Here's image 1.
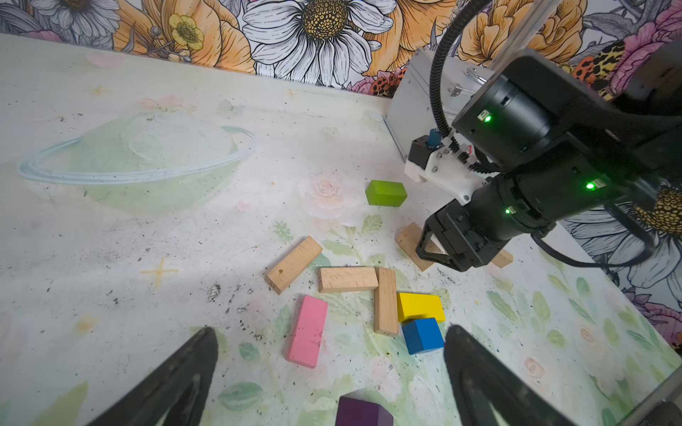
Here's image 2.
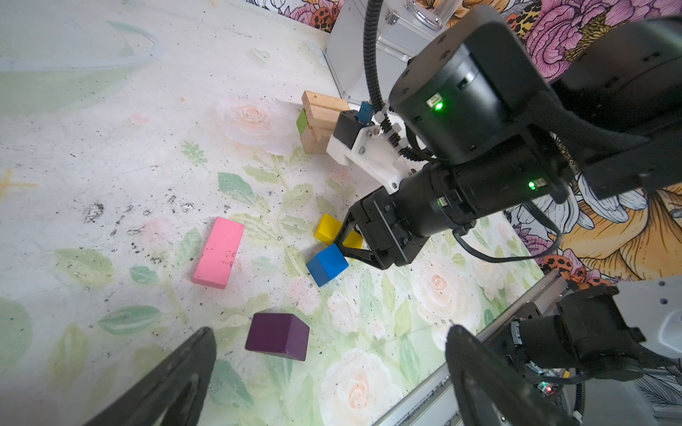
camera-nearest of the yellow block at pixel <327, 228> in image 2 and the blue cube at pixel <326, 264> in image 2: blue cube
